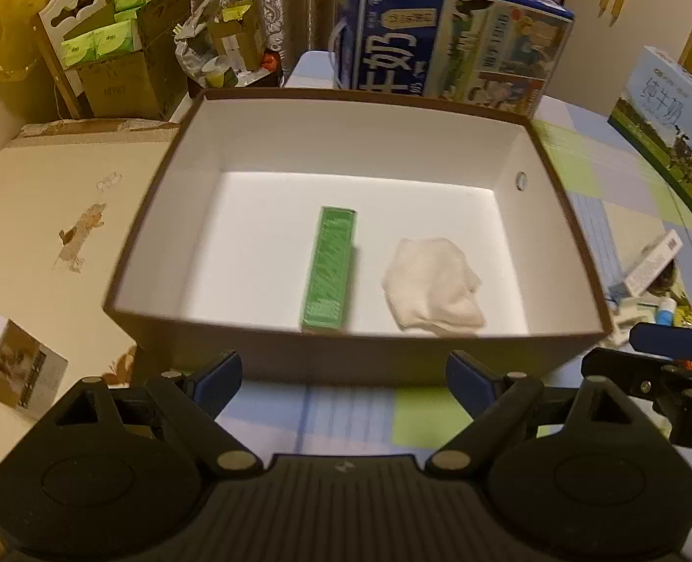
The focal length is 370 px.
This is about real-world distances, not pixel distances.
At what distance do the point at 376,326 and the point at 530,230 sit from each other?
0.183m

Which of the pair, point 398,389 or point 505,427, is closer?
point 505,427

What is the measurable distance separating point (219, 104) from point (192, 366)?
25.6 centimetres

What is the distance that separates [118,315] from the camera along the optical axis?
0.194 m

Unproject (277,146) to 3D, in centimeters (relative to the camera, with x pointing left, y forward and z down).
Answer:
(7.6, 38.1, -14.8)

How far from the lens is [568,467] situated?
5.2 cm

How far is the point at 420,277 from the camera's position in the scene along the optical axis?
31.1 centimetres

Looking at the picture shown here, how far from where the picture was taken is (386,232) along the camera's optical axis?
383 mm

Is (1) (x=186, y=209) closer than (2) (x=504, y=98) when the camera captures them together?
Yes

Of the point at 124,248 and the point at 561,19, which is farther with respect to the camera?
the point at 561,19

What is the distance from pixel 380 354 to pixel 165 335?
0.452 ft

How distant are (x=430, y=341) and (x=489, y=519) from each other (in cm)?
16.0

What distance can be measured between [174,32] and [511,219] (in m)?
1.133

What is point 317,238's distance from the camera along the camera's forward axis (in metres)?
0.304

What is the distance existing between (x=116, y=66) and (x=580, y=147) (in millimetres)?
1155

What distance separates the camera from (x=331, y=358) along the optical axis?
0.762ft

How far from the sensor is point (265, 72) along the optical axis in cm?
96.6

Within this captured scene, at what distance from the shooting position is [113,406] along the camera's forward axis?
0.073 metres

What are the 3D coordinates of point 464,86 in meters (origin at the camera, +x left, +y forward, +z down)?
(-0.148, 0.393, -0.240)

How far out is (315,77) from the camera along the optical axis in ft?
1.775

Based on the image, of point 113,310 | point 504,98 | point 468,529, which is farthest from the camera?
point 504,98

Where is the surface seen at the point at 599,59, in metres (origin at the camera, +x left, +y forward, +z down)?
(-0.787, 0.770, -0.673)

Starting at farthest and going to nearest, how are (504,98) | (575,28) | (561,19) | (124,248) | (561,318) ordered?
(575,28) > (504,98) > (561,19) > (561,318) > (124,248)
